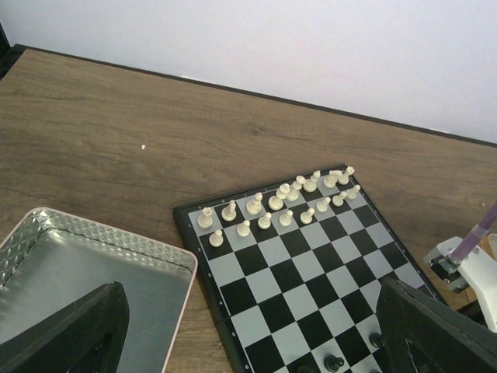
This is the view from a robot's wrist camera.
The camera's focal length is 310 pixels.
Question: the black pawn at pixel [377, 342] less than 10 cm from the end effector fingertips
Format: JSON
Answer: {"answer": false}

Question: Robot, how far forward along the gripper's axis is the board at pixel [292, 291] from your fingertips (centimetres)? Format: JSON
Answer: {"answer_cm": 19.1}

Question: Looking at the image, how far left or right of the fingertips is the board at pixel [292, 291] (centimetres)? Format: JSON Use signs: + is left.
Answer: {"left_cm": -4.5}

